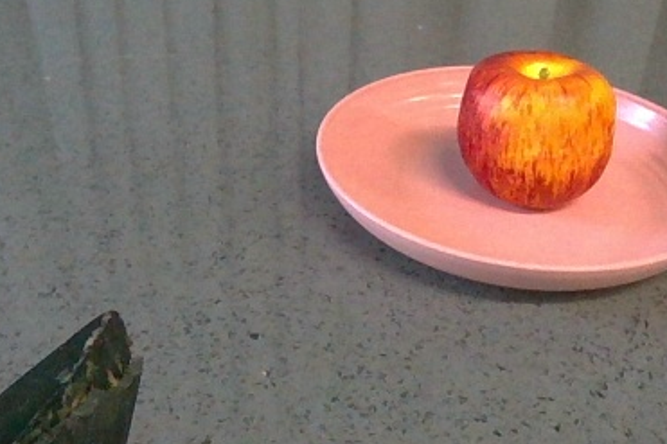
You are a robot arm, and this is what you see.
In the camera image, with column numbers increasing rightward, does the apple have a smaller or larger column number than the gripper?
Larger.

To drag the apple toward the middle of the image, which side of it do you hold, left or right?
Left.

